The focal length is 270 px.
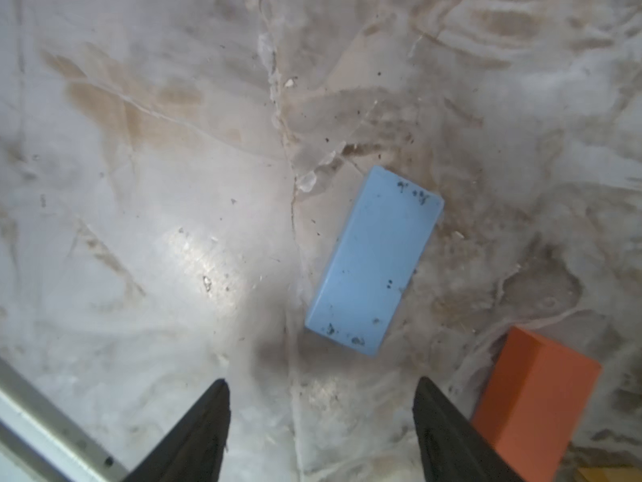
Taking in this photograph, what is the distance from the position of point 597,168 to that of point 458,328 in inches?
3.37

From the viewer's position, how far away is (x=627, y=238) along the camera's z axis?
117mm

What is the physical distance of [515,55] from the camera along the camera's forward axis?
0.108 m

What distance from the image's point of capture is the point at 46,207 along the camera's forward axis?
0.350 ft

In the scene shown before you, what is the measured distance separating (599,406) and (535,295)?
0.198 feet

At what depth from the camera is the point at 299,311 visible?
114mm

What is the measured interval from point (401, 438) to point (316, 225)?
96 mm

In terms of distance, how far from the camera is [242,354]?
11.5cm

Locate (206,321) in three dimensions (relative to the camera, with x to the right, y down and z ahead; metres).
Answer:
(-0.048, 0.031, 0.113)

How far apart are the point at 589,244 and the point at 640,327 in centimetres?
4.5

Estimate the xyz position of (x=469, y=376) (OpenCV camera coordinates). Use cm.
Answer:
(6.6, 5.6, 12.0)

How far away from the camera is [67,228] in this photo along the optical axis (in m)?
0.108

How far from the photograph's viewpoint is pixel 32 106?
4.06 inches

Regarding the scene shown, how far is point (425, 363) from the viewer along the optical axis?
118mm

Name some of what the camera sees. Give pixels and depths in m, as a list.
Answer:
- blue block (375, 260): 0.098 m
- orange block (536, 396): 0.105 m
